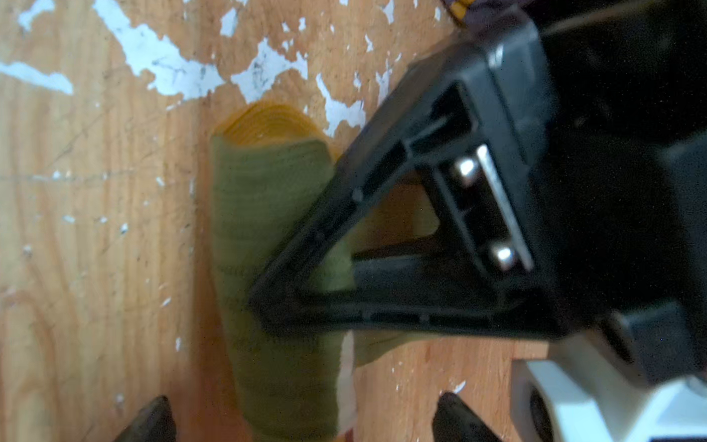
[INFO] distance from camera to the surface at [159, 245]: 4 in
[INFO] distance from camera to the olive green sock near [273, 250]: 4 in
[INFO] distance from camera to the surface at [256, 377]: 4 in
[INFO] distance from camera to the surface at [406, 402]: 8 in
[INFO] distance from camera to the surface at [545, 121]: 3 in
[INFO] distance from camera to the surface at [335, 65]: 5 in
